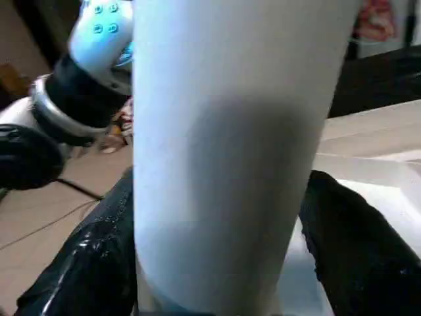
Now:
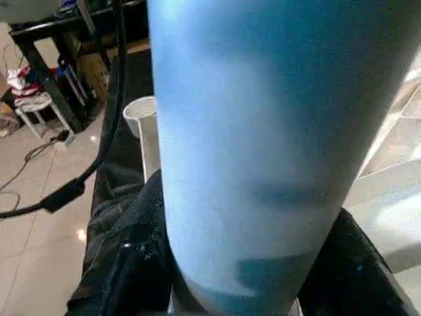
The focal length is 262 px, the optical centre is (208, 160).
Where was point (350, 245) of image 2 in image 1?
on the gripper
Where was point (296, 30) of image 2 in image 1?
out of view
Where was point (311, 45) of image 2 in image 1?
out of view
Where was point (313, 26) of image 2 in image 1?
out of view
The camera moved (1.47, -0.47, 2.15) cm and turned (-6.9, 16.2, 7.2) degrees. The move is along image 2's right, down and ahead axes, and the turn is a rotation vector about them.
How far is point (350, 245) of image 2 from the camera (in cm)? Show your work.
Same point in image 1: it moves with the camera, so can't triangulate
Depth ≈ 6.8 cm
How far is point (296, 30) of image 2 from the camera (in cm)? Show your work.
Same point in image 1: out of view, so can't triangulate
Depth ≈ 3.6 cm
